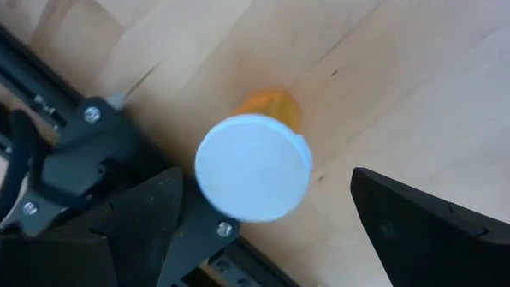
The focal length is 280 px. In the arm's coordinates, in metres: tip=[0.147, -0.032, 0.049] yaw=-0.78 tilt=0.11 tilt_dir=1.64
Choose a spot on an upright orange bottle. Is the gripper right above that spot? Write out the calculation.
Upright orange bottle: at (257, 154)
Spot straight below the gripper: (264, 183)
Offset right in the picture ≈ -0.003 m
Offset up in the picture ≈ 0.011 m
Picture right, in the arm's axes = (cos(yaw), sin(yaw)) = (cos(-0.78), sin(-0.78)) = (0.711, -0.703)
Picture up, in the arm's axes = (-sin(yaw), cos(yaw)) = (0.703, 0.711)
Move = offset right × picture right + offset up × picture up = -0.003 × (0.711, -0.703) + 0.011 × (0.703, 0.711) = (0.006, 0.010) m
Target = tip + move = (0.147, -0.032) + (0.006, 0.010) = (0.153, -0.022) m
Length of the move = √(0.006² + 0.010²) = 0.012 m
Lined up (within 0.02 m)? 0.012 < 0.02, so yes
